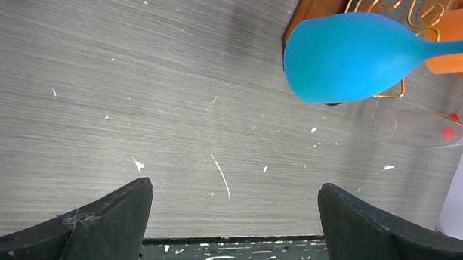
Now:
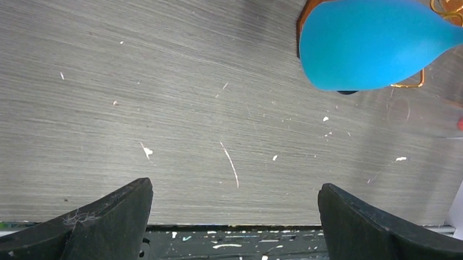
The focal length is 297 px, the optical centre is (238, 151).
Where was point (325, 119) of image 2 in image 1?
[314, 129]
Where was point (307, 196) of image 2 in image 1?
[299, 206]
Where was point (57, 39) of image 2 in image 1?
[50, 57]
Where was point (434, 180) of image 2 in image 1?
[422, 187]
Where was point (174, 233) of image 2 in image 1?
[166, 246]
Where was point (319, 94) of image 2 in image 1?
[307, 105]
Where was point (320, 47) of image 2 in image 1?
[303, 61]
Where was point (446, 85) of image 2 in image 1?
[428, 95]
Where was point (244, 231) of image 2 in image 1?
[237, 243]
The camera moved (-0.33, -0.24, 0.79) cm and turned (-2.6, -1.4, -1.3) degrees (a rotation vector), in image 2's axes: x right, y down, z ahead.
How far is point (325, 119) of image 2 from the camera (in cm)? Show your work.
Same point in image 1: (314, 129)
Lens distortion: small
Without the rotation = (314, 129) rotated by (2.6, 1.4, 1.3) degrees = (323, 117)
Disparity in x = 323 − 325 = -2 px, too small to triangulate
Estimated depth ≈ 47.5 cm
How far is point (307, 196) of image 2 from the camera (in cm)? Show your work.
Same point in image 1: (299, 206)
Lens distortion: small
Without the rotation = (299, 206) rotated by (2.6, 1.4, 1.3) degrees = (305, 194)
Disparity in x = 305 − 307 = -2 px, too small to triangulate
Estimated depth ≈ 51.0 cm
